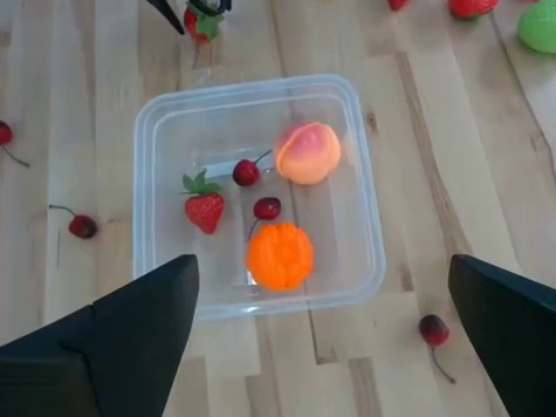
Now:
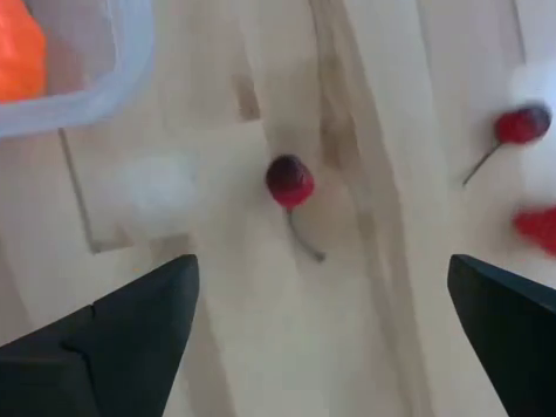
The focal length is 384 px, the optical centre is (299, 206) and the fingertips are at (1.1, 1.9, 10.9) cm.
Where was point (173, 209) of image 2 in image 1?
[362, 341]
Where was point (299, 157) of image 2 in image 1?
[438, 316]
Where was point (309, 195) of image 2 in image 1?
[446, 339]
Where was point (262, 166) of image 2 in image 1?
[415, 320]
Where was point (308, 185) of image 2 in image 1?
[445, 333]
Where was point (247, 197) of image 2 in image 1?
[404, 337]
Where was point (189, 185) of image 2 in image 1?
[372, 329]
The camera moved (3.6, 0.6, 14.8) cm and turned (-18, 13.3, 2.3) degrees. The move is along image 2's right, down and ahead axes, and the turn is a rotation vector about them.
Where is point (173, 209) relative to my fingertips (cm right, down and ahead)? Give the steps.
Match in image 1: (362, 341)
Lens distortion: small
With the camera's turn undone = (362, 341) rotated by (18, -13.3, -2.3) degrees = (273, 213)
Parallax in x = 273 - 173 = 100 px
Pixels from centre = 273 - 299 = -26 px
Depth = (focal length * move right - pixels from centre * move ahead) / parallax = (384 * 3.6 - (-26) * 14.8) / 100 = (1382.4 - (-384.8)) / 100 = 1767.2 / 100 = 17.7 cm
Right of the camera = (x - centre x) * depth / focal length = (173 - 299) * 17.7 / 384 = -5.8 cm
Down from the camera = (y - centre y) * depth / focal length = (209 - 206) * 17.7 / 384 = 0.1 cm
From the fingertips = (right, down, depth) - fingertips = (-5.8, 0.1, 17.7) - (1.1, 1.9, 10.9) = (-6.9, -1.8, 6.8) cm
Between the fingers? no
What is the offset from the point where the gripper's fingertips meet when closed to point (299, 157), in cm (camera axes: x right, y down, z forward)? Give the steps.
Match in image 1: (438, 316)
Lens distortion: small
With the camera's turn undone = (438, 316) rotated by (18, -13.3, -2.3) degrees = (341, 186)
Parallax in x = 341 - 299 = 42 px
Pixels from centre = 341 - 299 = 42 px
Depth = (focal length * move right - pixels from centre * move ahead) / parallax = (384 * 3.6 - 42 * 14.8) / 42 = (1382.4 - 621.6) / 42 = 760.8 / 42 = 18.1 cm
Right of the camera = (x - centre x) * depth / focal length = (299 - 299) * 18.1 / 384 = 0.0 cm
Down from the camera = (y - centre y) * depth / focal length = (157 - 206) * 18.1 / 384 = -2.3 cm
From the fingertips = (right, down, depth) - fingertips = (0.0, -2.3, 18.1) - (1.1, 1.9, 10.9) = (-1.1, -4.2, 7.2) cm
Between the fingers? no
